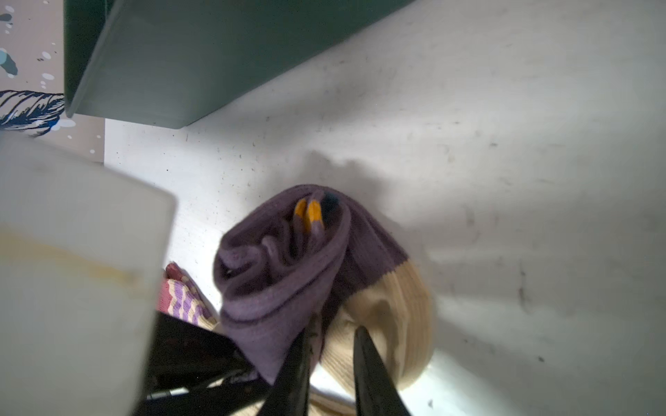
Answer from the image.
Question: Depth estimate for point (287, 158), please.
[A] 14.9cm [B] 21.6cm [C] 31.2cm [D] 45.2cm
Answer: [A] 14.9cm

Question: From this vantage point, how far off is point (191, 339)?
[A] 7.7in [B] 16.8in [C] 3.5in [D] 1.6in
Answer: [C] 3.5in

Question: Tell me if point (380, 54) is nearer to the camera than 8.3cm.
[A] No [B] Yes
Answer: [A] No

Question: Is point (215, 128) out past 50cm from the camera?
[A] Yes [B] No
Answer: [B] No

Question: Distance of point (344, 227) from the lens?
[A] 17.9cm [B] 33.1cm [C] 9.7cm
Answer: [C] 9.7cm

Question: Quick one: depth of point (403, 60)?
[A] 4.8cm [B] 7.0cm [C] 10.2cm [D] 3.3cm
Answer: [C] 10.2cm

